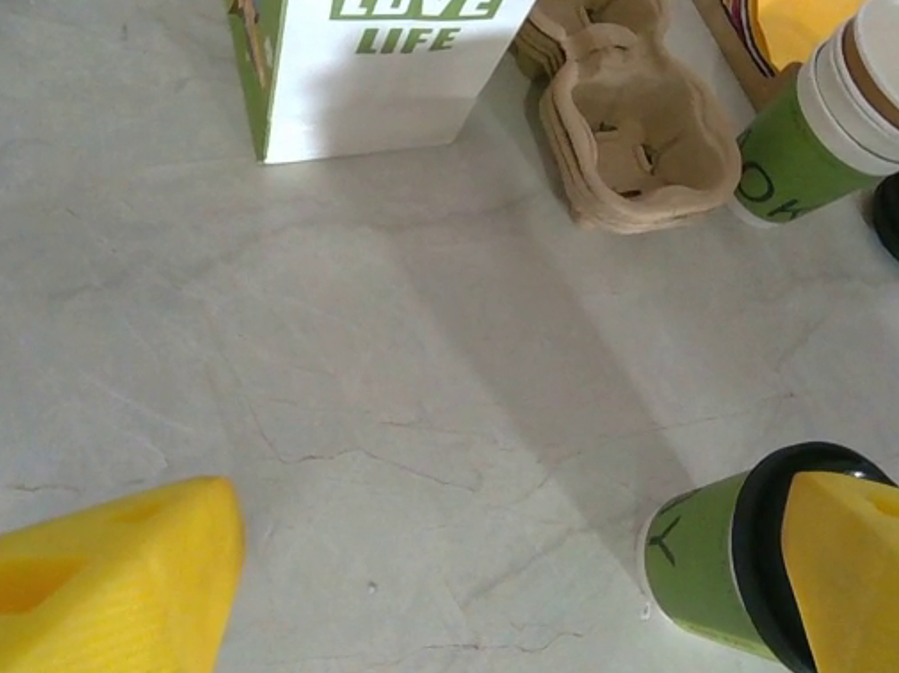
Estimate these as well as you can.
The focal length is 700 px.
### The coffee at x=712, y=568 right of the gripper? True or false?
true

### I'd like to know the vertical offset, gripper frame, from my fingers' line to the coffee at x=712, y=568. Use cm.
16.7 centimeters down

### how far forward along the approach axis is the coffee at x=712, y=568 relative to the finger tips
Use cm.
12.7 centimeters

